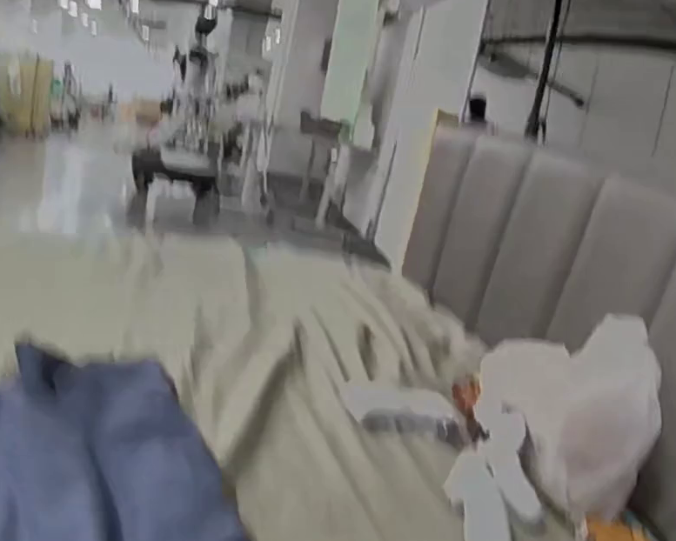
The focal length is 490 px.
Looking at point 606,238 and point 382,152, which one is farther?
point 382,152

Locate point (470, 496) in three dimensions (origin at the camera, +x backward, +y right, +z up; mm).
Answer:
(-411, 128, -193)

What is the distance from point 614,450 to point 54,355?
548 mm

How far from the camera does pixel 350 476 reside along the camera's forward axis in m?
0.42

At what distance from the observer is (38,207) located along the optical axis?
3.04 m

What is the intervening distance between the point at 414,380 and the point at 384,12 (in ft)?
13.16

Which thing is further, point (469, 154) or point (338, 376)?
point (469, 154)

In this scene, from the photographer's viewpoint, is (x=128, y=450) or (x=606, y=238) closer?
(x=128, y=450)

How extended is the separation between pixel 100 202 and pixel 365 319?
3281mm

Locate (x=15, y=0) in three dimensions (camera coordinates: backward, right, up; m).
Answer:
(-5.313, -3.953, 4.071)

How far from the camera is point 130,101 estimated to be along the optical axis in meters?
6.13

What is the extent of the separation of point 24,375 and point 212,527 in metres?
0.22

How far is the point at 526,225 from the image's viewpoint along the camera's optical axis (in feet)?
2.55

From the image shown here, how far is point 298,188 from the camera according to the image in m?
5.27

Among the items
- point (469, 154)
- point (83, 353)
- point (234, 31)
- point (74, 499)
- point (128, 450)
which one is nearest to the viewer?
point (74, 499)

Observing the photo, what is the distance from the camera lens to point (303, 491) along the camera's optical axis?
37.9cm

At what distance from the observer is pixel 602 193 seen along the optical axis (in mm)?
650

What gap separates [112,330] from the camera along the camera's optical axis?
1.802ft

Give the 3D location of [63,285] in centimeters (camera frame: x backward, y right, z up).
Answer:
(-63.7, -38.8, -0.8)

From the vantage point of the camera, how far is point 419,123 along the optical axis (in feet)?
10.25

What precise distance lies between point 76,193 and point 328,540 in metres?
3.90

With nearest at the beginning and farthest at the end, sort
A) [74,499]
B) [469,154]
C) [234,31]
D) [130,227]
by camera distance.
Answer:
1. [74,499]
2. [469,154]
3. [130,227]
4. [234,31]

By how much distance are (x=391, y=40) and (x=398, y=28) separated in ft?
0.39
